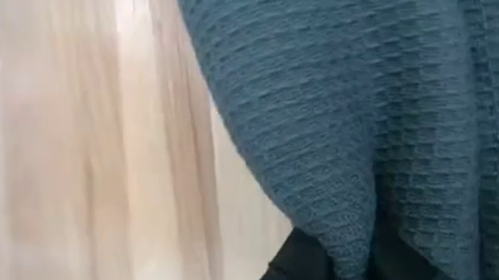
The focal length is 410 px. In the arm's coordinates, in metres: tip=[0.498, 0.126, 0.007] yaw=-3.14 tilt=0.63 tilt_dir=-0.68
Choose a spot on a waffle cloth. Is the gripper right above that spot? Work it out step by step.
Waffle cloth: at (339, 229)
Where the gripper would land: (353, 230)
Offset right in the image ≈ 0.008 m (measured in the arm's xy plane; from this camera angle, the point appears left of the landing spot)
Offset up in the image ≈ 0.004 m
Image right, in the arm's axes = (cos(yaw), sin(yaw)) = (cos(-3.14), sin(-3.14)) = (-1.000, -0.002)
Image up, in the arm's axes = (-sin(yaw), cos(yaw)) = (0.002, -1.000)
Move = offset right × image right + offset up × image up = 0.008 × (-1.000, -0.002) + 0.004 × (0.002, -1.000) = (-0.008, -0.004) m
New position = tip + move = (0.498, 0.126) + (-0.008, -0.004) = (0.490, 0.122) m
Distance to move = √((-0.008)² + (-0.004)²) = 0.009 m
Lined up (within 0.02 m)? 0.009 < 0.02, so yes
